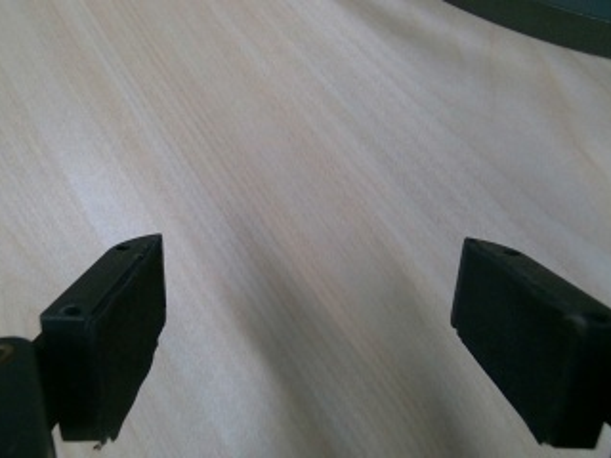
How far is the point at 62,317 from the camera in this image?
59 millimetres

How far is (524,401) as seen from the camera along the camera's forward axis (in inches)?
3.03

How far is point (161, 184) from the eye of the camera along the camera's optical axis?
0.139m

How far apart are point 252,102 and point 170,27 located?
0.143 ft

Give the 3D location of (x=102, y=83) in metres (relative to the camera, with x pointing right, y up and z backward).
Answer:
(-0.075, 0.054, -0.146)

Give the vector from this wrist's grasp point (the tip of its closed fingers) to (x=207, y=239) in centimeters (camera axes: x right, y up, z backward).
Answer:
(-3.1, 0.3, -2.3)

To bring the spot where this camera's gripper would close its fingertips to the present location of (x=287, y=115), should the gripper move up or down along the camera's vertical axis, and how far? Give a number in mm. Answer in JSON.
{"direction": "up", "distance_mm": 45}

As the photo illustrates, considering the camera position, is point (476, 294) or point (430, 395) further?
point (430, 395)

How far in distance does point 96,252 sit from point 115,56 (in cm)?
7.3

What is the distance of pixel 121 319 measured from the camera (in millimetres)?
70

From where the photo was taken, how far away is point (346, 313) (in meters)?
0.130

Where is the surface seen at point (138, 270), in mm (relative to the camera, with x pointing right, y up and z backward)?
(-32, -8, -78)

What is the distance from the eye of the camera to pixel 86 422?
0.064 m

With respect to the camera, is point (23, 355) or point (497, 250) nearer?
point (23, 355)

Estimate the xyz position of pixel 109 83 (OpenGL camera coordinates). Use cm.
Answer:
(-7.2, 5.4, -14.6)

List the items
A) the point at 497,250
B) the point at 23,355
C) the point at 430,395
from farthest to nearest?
the point at 430,395 > the point at 497,250 > the point at 23,355

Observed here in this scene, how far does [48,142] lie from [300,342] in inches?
4.53

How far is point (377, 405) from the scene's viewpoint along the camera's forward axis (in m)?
0.125

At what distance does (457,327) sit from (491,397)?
0.038m

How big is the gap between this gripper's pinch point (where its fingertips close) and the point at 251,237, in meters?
0.028

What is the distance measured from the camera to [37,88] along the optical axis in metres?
0.147

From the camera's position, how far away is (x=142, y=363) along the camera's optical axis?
8.0 cm

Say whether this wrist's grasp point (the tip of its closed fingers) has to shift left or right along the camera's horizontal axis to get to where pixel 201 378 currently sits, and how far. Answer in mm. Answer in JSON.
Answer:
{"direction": "left", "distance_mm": 32}

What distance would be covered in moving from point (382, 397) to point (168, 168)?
0.330 feet

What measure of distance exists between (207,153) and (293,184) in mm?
32

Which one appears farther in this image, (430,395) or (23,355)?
(430,395)

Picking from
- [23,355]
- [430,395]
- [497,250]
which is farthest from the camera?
[430,395]
